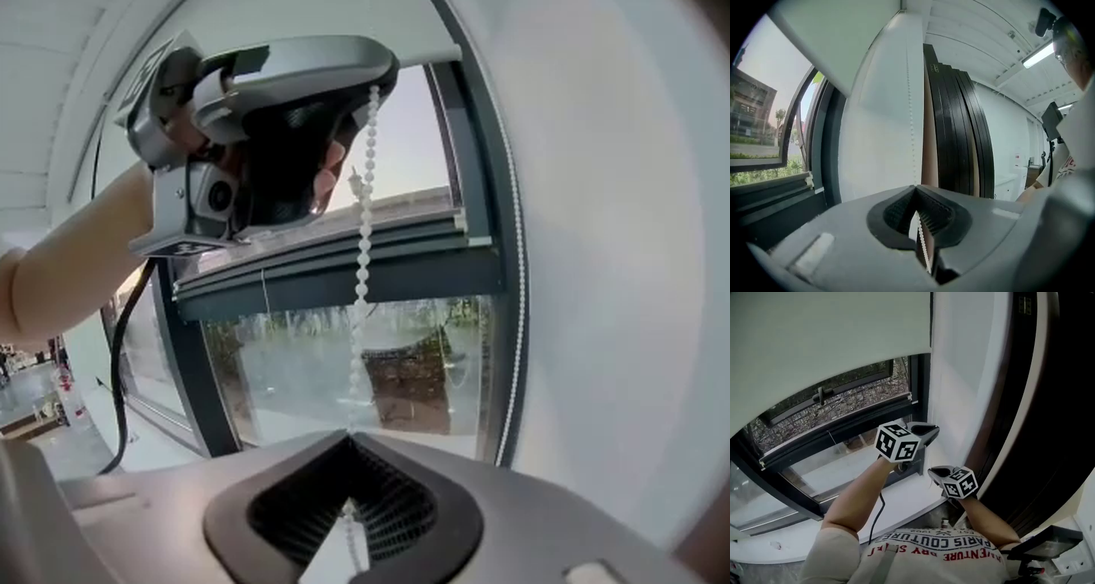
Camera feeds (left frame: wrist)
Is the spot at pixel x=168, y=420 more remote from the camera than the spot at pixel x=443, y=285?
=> Yes.
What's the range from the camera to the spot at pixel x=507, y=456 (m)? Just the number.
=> 0.311
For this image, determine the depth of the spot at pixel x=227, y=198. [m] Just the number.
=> 0.125
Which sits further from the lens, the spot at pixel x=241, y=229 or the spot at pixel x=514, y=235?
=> spot at pixel x=514, y=235
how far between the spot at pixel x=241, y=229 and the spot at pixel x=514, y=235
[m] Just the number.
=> 0.320
